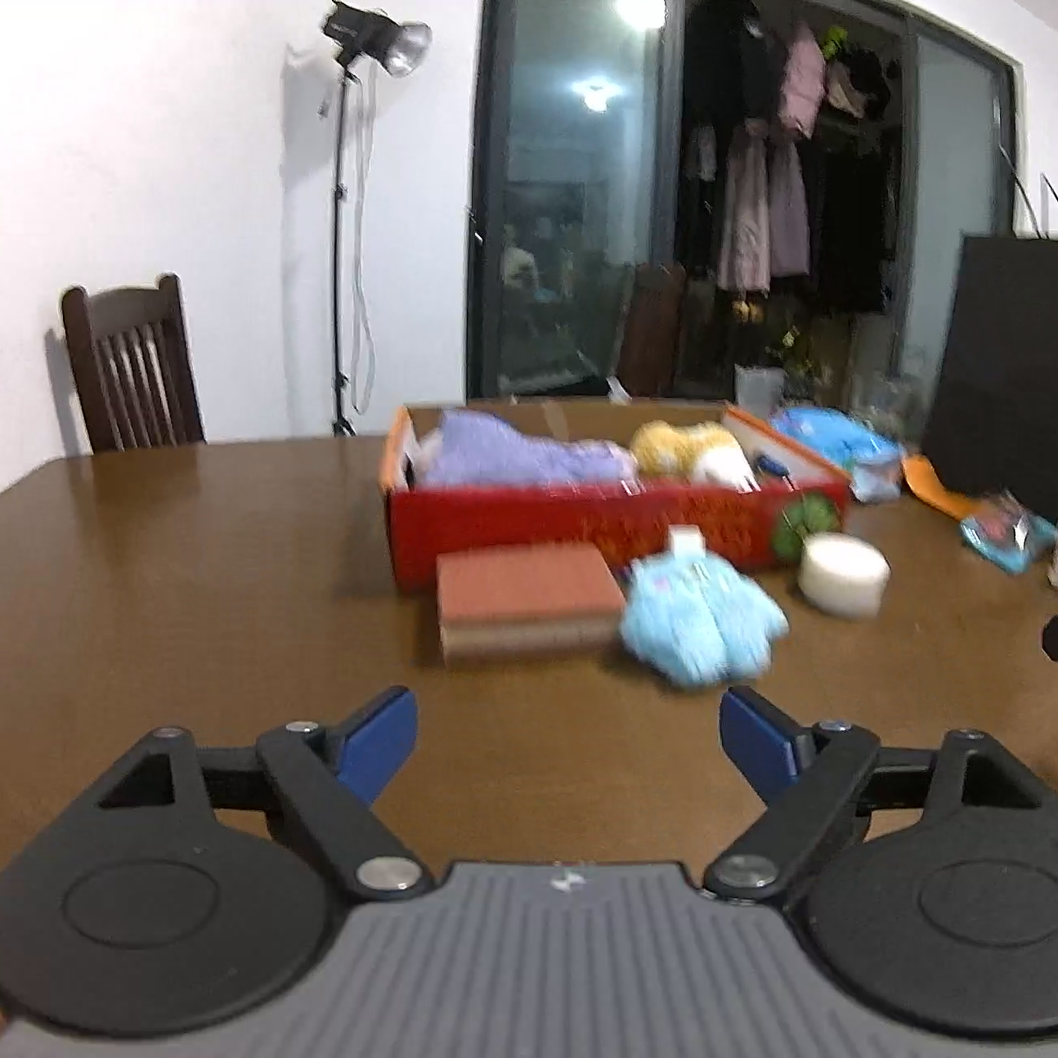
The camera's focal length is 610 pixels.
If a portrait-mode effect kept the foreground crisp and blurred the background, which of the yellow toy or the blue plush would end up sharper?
the blue plush
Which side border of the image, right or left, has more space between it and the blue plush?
left
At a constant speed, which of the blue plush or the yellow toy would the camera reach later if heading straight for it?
the yellow toy
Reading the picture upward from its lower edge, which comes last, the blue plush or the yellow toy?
the yellow toy
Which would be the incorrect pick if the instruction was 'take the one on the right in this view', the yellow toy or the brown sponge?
the brown sponge
